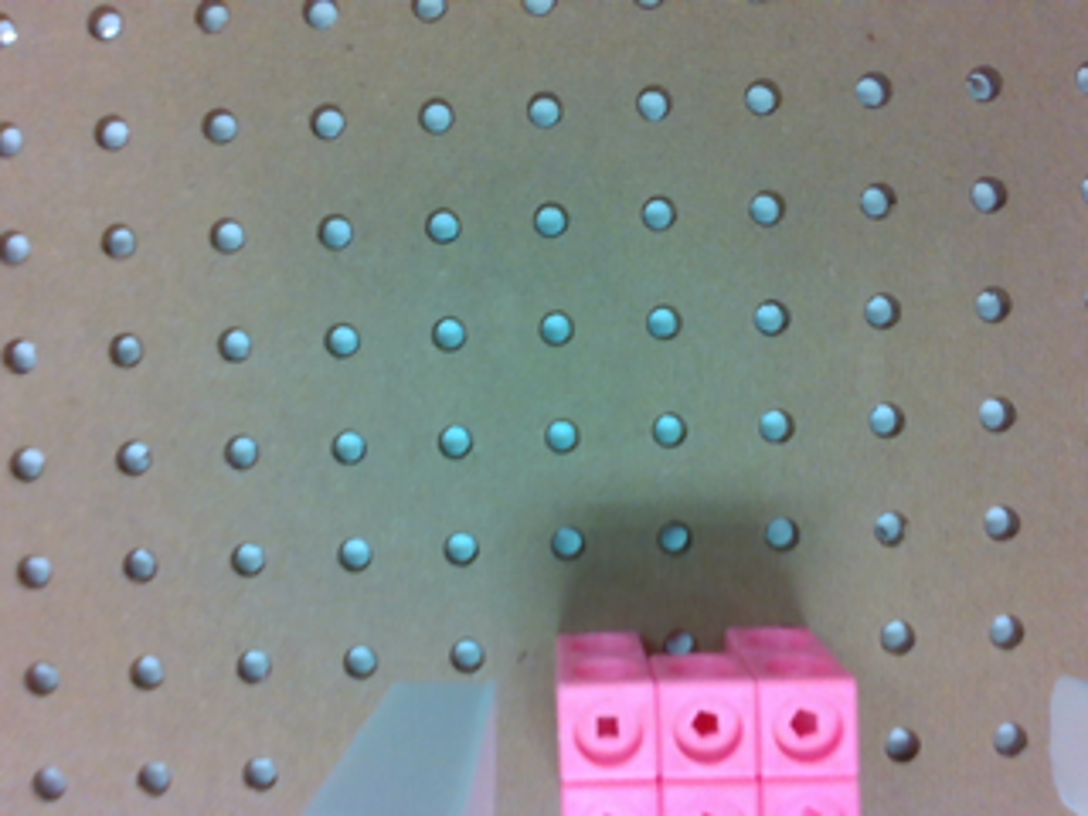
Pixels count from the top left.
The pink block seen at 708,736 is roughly 0.019 metres across.
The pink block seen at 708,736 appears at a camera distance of 0.210 metres.
